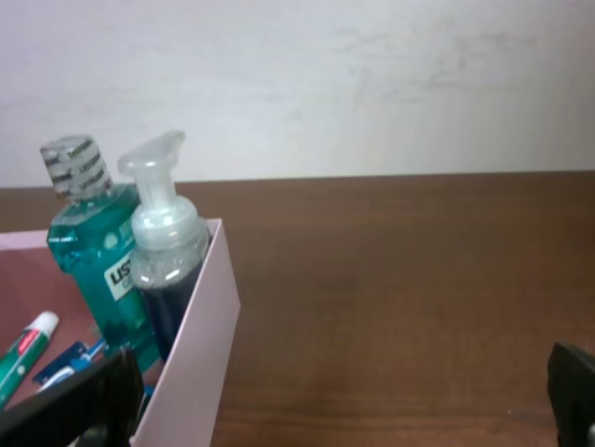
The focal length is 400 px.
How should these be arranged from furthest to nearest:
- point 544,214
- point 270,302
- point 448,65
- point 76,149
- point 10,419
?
point 448,65 > point 544,214 > point 270,302 > point 76,149 > point 10,419

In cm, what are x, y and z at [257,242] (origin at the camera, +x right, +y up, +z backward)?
(-4.6, -2.3, -47.7)

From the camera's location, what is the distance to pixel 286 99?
1.895ft

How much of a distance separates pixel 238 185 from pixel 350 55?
25.0cm

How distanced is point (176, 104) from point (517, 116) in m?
0.49

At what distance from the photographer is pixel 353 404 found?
278 mm

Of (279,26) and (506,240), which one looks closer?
(506,240)

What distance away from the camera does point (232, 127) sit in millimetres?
609

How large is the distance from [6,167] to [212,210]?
0.38 m

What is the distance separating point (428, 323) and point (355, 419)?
0.11 meters

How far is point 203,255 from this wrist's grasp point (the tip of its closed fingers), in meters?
0.21

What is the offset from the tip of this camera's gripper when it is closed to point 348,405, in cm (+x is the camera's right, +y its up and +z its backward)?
(2.8, -9.2, -18.3)

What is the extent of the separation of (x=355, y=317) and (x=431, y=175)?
1.080ft

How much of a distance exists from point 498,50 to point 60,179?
20.46 inches

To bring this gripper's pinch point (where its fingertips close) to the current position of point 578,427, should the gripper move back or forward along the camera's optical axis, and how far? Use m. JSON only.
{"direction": "back", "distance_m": 0.021}

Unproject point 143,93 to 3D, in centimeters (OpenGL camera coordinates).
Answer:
(-22.1, 18.7, -60.1)

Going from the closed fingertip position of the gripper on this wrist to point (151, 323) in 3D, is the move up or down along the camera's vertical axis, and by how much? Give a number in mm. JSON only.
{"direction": "down", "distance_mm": 35}

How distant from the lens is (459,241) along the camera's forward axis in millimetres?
438

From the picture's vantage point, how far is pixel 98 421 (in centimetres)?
8.7

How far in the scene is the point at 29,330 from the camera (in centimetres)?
34.7

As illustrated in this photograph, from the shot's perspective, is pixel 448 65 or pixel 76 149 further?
pixel 448 65

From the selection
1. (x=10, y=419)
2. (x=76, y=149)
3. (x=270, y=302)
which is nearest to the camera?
(x=10, y=419)

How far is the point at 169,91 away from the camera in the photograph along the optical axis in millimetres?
593

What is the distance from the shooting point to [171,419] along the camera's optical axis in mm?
207

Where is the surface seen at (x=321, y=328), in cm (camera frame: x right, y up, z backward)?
(2.1, -9.0, -34.6)

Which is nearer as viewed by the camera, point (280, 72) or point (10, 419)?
point (10, 419)

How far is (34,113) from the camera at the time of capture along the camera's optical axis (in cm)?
63.7
